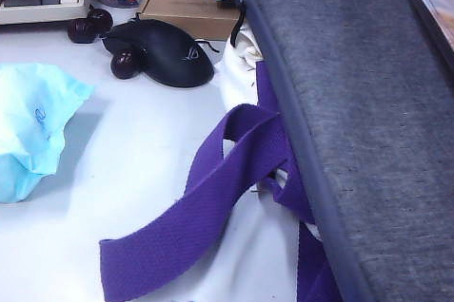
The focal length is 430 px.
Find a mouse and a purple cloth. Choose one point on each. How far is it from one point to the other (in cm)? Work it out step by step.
Mouse: at (164, 50), depth ~ 40.6 cm
Purple cloth: at (141, 261), depth ~ 20.3 cm
Difference in the image plane ~ 14.2 cm
Depth difference = 40.6 - 20.3 = 20.3 cm
Straight-line distance = sqrt(difference in the image plane**2 + depth difference**2) = sqrt(14.2**2 + 20.3**2) = 24.8 cm
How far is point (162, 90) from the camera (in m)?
0.40
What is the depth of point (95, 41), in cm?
47.9
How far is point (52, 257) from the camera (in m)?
0.25
